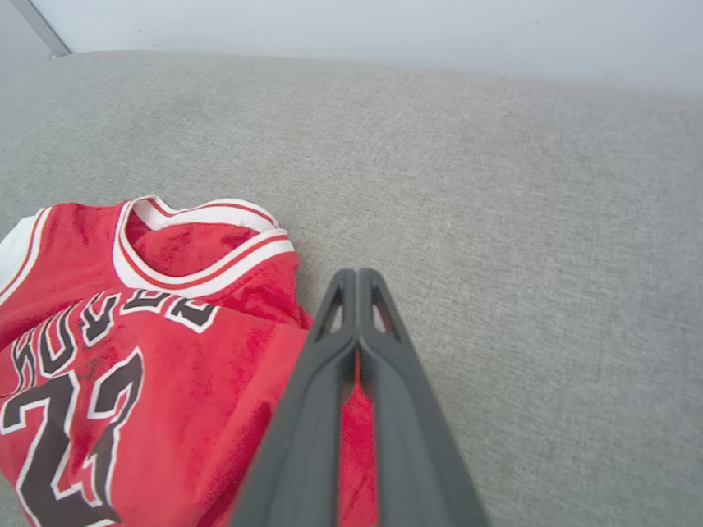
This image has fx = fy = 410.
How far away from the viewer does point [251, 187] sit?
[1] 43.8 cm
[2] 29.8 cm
2
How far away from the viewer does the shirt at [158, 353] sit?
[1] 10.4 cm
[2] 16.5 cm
2
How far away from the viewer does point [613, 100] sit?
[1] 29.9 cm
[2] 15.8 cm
1
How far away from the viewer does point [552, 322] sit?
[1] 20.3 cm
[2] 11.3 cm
1
